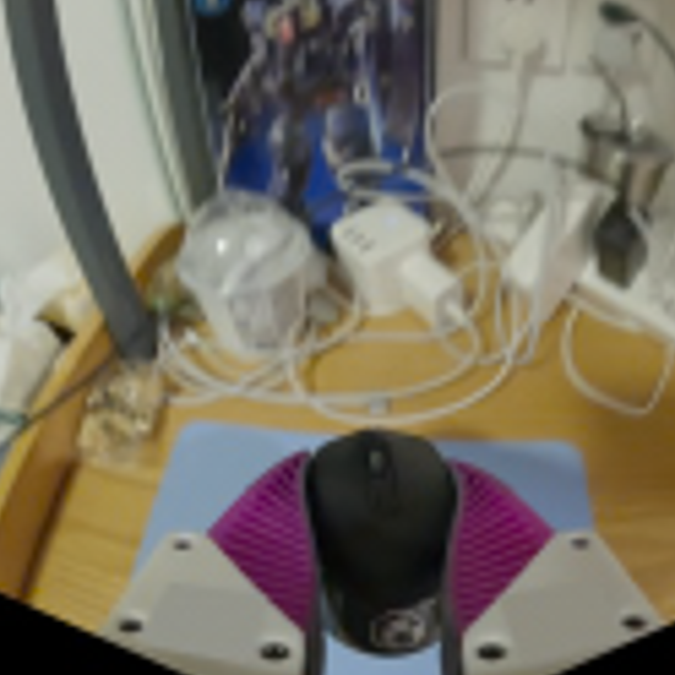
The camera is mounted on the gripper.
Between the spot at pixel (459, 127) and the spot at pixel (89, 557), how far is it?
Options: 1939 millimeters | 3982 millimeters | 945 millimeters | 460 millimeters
460 millimeters
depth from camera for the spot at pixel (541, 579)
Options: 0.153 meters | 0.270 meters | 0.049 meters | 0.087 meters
0.087 meters
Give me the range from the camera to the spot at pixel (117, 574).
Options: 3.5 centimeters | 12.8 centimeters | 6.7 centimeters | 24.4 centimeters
24.4 centimeters
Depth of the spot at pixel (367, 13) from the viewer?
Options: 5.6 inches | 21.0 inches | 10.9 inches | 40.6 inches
10.9 inches
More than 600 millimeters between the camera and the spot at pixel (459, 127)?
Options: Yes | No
No
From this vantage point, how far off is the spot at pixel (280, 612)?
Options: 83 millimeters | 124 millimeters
83 millimeters
